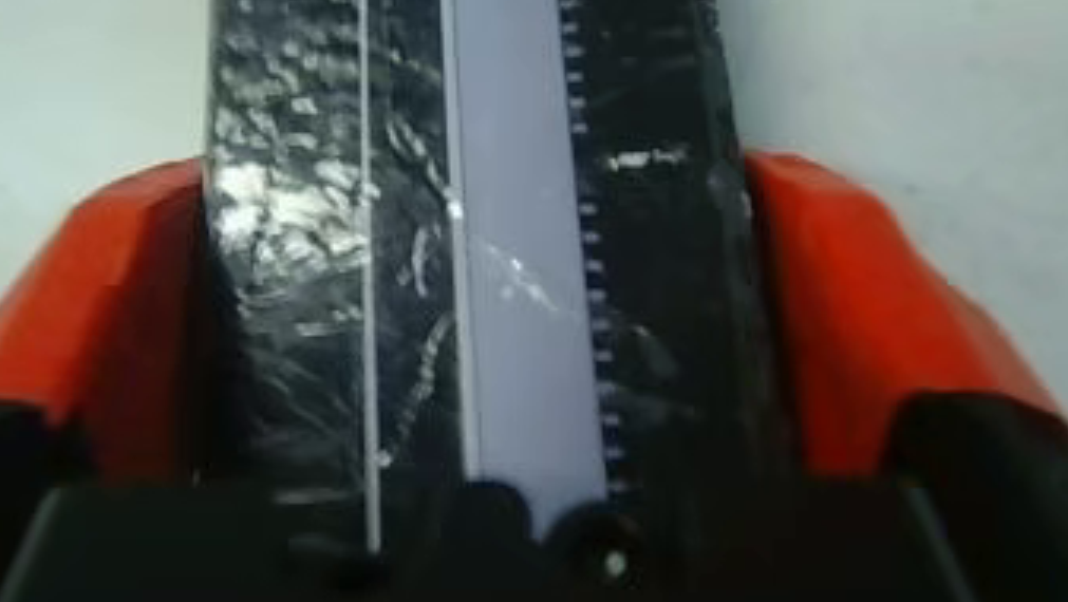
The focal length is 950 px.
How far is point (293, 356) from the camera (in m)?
0.10
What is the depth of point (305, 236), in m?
0.10
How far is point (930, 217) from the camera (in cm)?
12.8
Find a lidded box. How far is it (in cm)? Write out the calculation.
Pixel: (470, 239)
Endpoints: (211, 176), (740, 154)
Span in pixels = sqrt((740 - 211)^2 + (176 - 154)^2) = 529 px
True span: about 5.9 cm
Distance = focal length * true span / span in pixels = 950 * 5.9 / 529 = 10.6 cm
